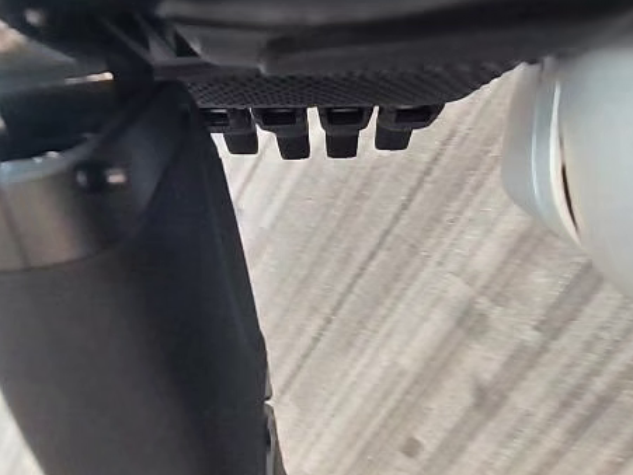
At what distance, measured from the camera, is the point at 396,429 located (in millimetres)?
690

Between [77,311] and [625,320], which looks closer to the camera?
[77,311]

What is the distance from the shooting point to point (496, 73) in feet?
0.251

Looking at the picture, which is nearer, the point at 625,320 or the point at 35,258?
the point at 35,258

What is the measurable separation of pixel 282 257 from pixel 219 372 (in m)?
0.705

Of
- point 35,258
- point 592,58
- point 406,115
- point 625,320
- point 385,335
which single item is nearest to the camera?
point 35,258

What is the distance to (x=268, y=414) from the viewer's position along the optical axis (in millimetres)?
82

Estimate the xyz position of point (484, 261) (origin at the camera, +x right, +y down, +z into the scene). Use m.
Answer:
(0.244, 0.034, 0.629)

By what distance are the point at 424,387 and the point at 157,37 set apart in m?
0.696

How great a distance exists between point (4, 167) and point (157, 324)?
0.88 inches

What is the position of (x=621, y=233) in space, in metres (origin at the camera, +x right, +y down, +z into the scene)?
(0.066, -0.001, 0.095)

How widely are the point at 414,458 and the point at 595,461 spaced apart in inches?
9.33

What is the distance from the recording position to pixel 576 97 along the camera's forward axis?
0.097 metres

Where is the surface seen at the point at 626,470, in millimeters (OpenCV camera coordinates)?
(387, 290, 562)

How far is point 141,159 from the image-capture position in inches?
1.77

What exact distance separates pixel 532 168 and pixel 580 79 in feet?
0.110

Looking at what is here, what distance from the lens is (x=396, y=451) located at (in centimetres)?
69.0

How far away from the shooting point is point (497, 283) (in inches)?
24.52

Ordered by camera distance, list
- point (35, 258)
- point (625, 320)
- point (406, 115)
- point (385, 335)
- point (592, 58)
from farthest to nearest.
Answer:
point (385, 335), point (625, 320), point (406, 115), point (592, 58), point (35, 258)

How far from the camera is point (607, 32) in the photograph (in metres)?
0.050

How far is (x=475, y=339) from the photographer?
639 mm

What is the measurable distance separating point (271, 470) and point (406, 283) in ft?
2.007

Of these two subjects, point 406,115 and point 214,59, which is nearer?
point 214,59
